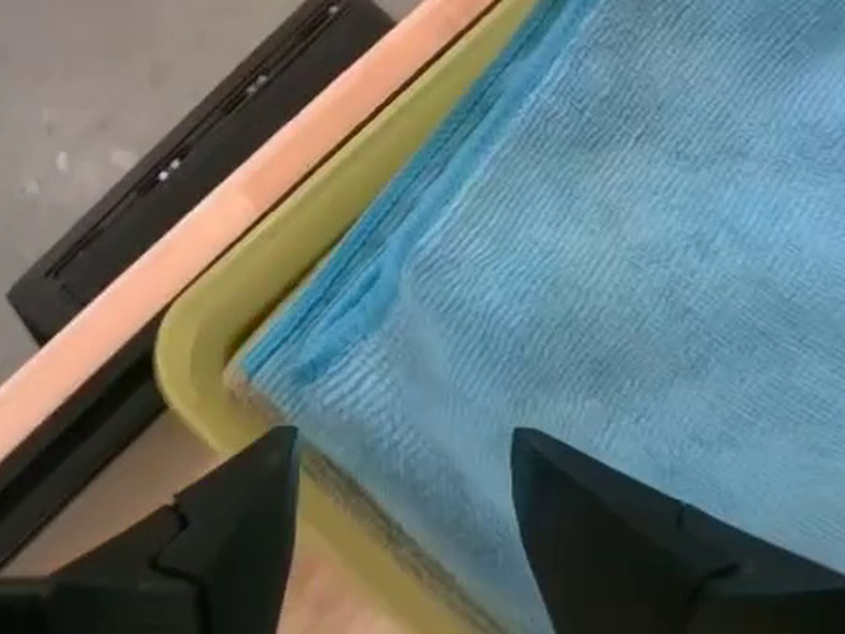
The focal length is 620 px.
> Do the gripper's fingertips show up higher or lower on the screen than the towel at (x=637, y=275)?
The gripper's fingertips are lower in the photo.
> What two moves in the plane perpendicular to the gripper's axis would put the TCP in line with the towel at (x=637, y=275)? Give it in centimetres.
Aligning the claw with the towel at (x=637, y=275) in the gripper's frame takes 6.2 centimetres to the right and 2.0 centimetres up.
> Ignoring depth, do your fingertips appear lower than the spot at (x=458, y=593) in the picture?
No.
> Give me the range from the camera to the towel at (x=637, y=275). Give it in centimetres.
I'd say 15.3 centimetres.
